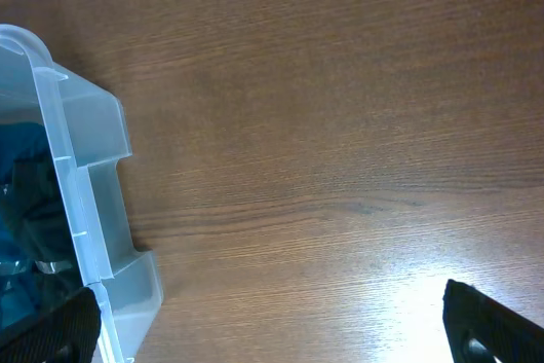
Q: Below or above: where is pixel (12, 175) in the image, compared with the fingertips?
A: above
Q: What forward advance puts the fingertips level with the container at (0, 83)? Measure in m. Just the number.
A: 0.203
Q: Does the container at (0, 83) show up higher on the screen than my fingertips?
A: yes
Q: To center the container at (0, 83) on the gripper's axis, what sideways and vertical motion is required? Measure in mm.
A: 209 left; 34 up
